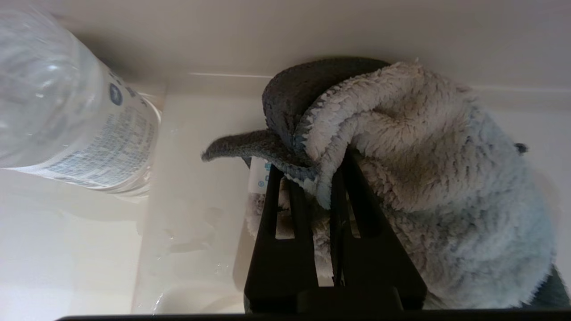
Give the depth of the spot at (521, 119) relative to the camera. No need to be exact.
181 millimetres or so.
